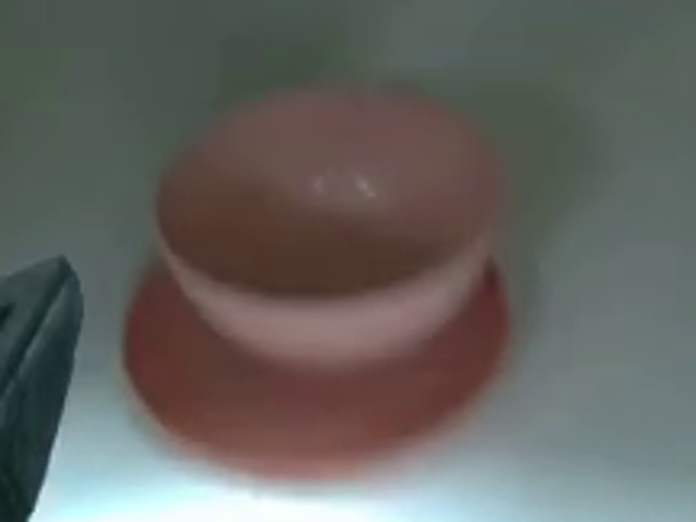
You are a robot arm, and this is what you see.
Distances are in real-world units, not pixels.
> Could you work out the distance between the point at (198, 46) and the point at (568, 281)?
10.6 in
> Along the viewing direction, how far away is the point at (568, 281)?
18.0 in
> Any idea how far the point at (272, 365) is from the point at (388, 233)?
3.3 in
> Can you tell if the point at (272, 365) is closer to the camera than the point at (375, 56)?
yes
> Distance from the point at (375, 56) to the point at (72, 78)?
6.6 in
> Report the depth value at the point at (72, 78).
23.7 in
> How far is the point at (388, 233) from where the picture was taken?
18.3 in
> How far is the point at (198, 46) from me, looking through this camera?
24.0 in
